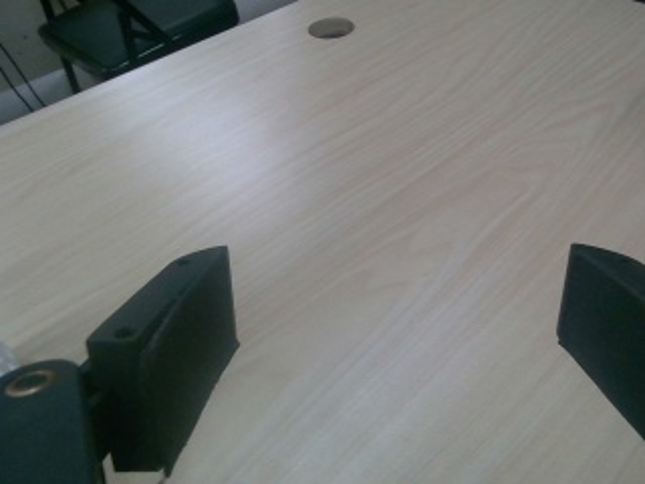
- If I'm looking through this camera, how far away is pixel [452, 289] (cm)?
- 24.2 cm.
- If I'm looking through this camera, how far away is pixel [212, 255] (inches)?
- About 3.7 in.
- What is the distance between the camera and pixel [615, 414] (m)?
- Its depth is about 0.189 m.
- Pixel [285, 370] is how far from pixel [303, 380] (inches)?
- Best guess: 0.4 in.
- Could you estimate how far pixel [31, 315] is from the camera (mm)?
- Pixel [31, 315] sits about 265 mm away.
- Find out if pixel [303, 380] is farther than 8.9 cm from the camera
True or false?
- true
